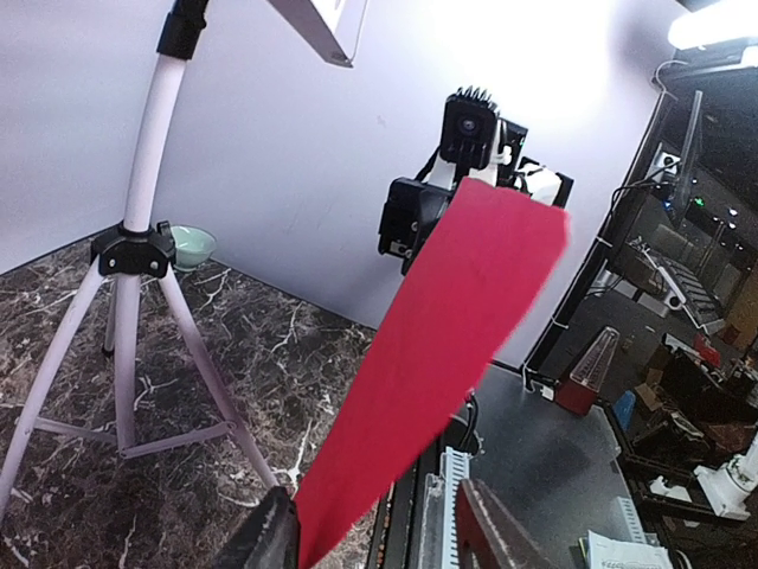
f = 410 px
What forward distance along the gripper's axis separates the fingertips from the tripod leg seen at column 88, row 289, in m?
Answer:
~0.147 m
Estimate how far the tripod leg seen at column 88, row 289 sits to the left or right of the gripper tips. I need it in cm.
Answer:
left 19.5 cm
